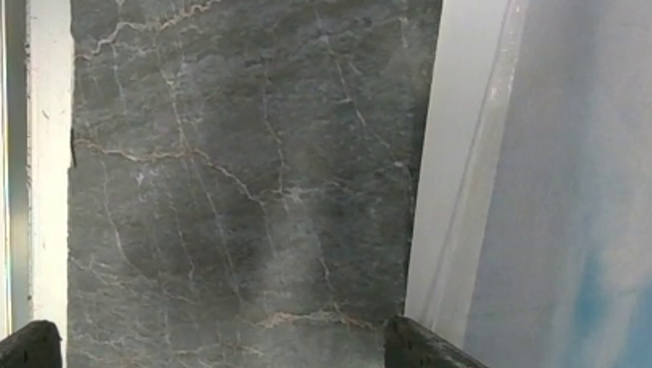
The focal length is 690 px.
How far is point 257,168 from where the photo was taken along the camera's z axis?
0.153 metres

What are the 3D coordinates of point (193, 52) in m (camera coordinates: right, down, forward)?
(-0.030, -0.029, 0.152)

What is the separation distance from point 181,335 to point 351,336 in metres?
0.044

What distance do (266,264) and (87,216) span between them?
4.9 cm

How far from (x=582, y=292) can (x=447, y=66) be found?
50mm

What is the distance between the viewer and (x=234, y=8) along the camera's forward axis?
0.148m

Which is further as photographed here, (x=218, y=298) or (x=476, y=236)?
(x=218, y=298)

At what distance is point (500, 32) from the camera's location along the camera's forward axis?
13.4 centimetres

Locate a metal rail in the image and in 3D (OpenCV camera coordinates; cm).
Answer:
(5, 104), at (-9.1, -2.3, 18.8)

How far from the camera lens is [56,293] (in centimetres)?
18.3

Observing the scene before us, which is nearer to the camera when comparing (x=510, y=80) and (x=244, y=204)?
(x=510, y=80)

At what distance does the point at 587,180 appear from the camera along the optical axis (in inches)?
5.27

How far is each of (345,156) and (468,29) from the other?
0.111ft

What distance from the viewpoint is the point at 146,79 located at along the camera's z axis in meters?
0.157

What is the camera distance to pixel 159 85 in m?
0.156

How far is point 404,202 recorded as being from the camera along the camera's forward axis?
0.480 ft

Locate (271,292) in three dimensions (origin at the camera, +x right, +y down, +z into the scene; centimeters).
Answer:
(-1.3, 2.5, 15.9)
